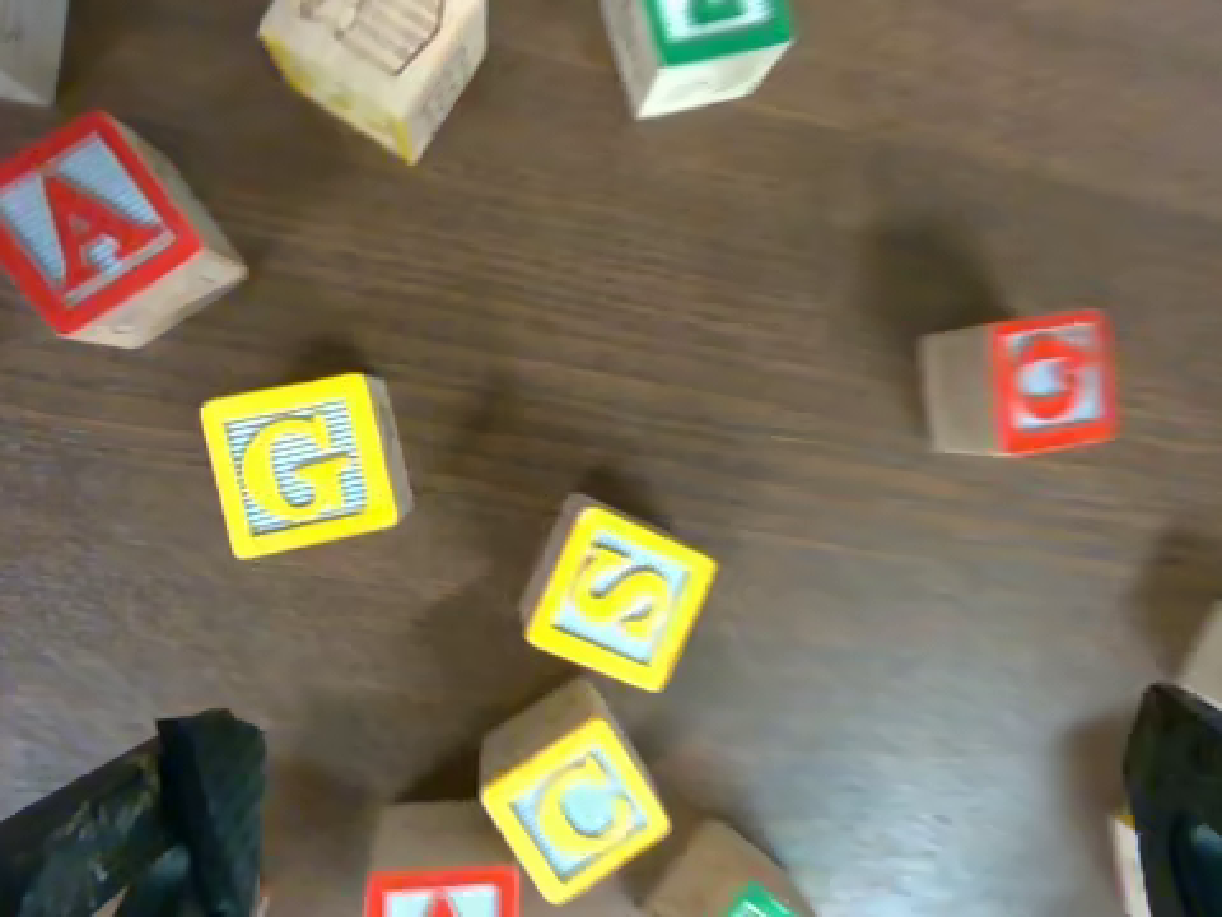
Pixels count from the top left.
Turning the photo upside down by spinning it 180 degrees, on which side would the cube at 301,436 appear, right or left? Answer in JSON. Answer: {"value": "right"}
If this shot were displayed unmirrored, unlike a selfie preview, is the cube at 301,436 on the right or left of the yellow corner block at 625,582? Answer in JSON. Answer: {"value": "left"}
